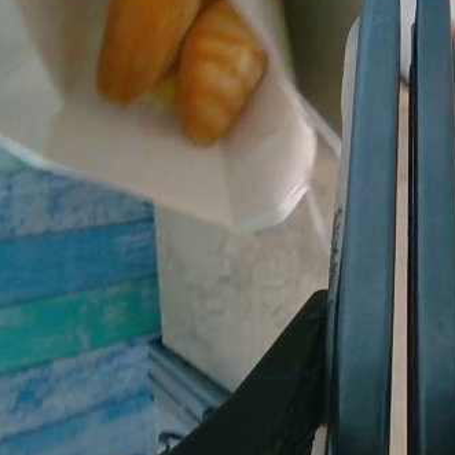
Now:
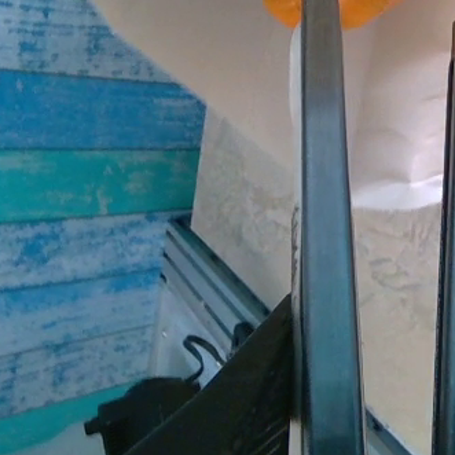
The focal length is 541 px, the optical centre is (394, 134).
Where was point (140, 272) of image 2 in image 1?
[131, 397]
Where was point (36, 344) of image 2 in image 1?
out of view
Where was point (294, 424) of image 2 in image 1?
on the gripper
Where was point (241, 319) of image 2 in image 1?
[209, 407]
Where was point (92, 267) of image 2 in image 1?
[85, 401]
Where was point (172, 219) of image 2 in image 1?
[151, 341]
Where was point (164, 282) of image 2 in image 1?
[152, 401]
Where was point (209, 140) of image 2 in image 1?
[162, 260]
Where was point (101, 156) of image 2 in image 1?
[75, 297]
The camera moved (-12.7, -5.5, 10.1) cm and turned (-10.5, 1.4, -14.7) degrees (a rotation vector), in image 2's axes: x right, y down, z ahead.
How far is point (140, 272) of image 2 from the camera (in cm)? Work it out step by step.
Same point in image 1: (131, 397)
Lens distortion: small
With the camera's turn undone = (131, 397) rotated by (10.5, -1.4, 14.7) degrees = (87, 215)
Disparity in y = 215 - 272 = -57 px
Pixels from centre = 215 - 134 = 81 px
Depth = (focal length × move down - pixels from centre × move ahead) / disparity = (541 × (-5.5) - 81 × 10.1) / (-57) = (-2975.5 - 818.1) / (-57) = -3793.6 / (-57) = 66.6 cm
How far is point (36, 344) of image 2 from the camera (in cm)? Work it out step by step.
Same point in image 1: out of view, so can't triangulate
Depth by eye ≈ 60.9 cm
